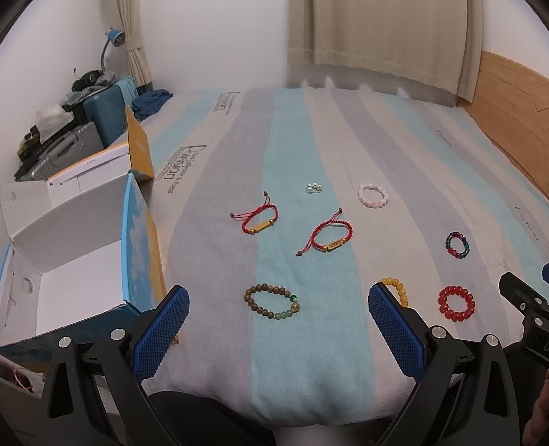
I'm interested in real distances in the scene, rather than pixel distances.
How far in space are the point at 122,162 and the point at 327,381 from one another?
0.616m

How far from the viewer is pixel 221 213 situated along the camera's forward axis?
0.390 m

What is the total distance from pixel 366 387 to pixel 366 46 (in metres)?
1.301

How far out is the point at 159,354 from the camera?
0.229ft

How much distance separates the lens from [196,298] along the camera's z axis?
0.275 m

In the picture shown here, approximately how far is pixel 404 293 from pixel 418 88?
143.3 cm

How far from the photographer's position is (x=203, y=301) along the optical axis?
0.272 m

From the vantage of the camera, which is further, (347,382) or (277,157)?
(277,157)

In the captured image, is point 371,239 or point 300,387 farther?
point 371,239

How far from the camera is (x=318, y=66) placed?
3.326 feet

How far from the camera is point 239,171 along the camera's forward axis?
49.9 centimetres

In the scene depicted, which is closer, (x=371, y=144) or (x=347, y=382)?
(x=347, y=382)

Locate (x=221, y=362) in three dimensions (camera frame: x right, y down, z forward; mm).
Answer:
(-62, 162, 217)

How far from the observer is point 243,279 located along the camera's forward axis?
297 mm

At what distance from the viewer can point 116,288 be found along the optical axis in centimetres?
27.5

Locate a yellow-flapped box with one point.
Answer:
(137, 148)

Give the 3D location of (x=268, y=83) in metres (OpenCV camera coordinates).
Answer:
(-0.035, -0.794, 1.092)

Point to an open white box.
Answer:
(67, 257)

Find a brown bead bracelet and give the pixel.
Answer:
(272, 302)

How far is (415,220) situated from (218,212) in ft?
1.220
